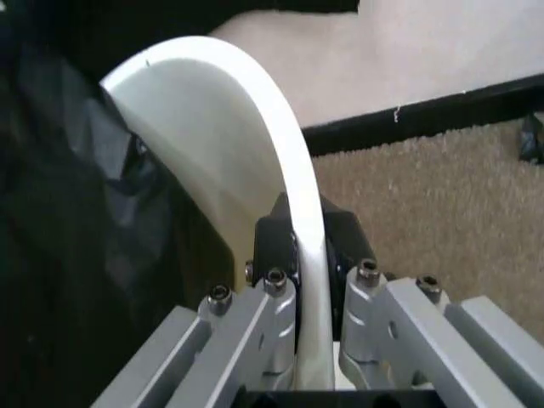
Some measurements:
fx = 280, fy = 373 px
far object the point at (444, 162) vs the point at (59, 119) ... point at (444, 162)
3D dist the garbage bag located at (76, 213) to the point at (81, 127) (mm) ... 42
